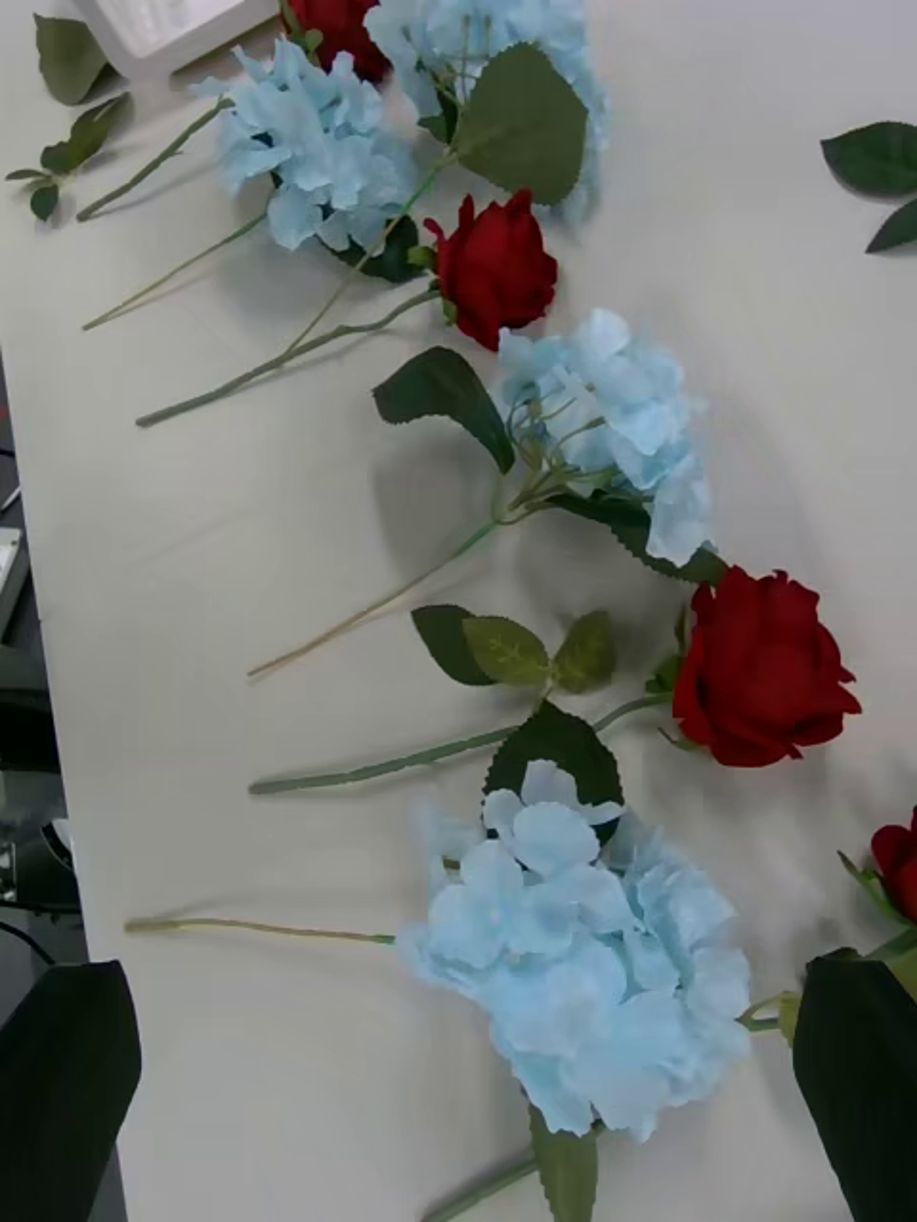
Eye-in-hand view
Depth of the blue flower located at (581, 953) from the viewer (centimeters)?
Roughly 25.5 centimeters
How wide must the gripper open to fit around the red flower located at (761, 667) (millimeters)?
Roughly 74 millimeters
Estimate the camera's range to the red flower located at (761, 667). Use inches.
Roughly 12.4 inches
